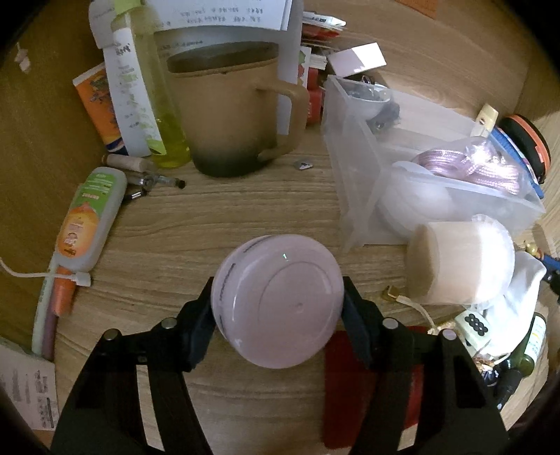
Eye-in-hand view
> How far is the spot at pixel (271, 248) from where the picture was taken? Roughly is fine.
8 cm
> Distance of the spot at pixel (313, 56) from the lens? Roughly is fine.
17 cm
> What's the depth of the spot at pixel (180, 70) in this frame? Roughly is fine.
10 cm
